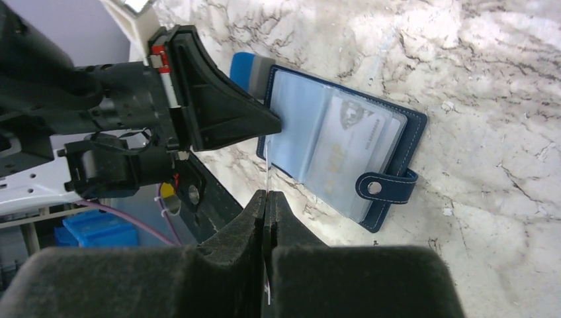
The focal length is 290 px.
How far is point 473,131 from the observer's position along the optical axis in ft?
0.604

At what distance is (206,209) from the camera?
0.436m

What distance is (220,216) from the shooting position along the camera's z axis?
41.3 cm

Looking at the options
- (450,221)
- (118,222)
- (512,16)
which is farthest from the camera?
(118,222)

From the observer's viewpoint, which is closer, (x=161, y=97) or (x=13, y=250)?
(x=161, y=97)

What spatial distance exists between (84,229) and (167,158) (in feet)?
1.178

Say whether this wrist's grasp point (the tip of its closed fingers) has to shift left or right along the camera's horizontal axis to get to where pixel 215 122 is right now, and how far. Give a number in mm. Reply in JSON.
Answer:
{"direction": "left", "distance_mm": 55}

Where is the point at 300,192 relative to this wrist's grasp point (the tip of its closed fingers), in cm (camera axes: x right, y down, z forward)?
(2.5, 1.4, 15.0)

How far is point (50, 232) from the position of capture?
2.215m

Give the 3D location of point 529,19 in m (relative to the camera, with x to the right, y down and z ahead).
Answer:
(0.138, -0.079, 0.159)

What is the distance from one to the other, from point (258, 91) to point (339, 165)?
117mm

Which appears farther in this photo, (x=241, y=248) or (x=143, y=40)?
(x=143, y=40)

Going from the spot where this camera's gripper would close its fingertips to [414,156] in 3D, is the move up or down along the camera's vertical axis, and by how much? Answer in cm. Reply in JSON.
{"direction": "up", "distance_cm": 2.2}

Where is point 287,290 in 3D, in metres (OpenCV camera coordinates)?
(0.001, 0.014, 0.031)

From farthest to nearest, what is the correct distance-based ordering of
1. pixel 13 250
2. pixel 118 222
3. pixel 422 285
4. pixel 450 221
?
pixel 13 250 > pixel 118 222 > pixel 450 221 > pixel 422 285

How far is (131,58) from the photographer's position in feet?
1.905

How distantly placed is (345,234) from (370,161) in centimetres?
8.0

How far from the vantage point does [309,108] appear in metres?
0.261

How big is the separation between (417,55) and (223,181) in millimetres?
284

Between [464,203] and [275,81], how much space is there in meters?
0.187

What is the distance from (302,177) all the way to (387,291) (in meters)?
0.247

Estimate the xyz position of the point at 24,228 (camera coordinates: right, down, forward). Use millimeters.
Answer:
(-1915, 504, 2105)

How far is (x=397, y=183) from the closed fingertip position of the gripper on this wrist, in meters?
0.101

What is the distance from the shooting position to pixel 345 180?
0.241 meters

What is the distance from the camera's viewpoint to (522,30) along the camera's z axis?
0.162 m

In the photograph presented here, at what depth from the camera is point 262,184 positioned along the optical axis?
13.32 inches
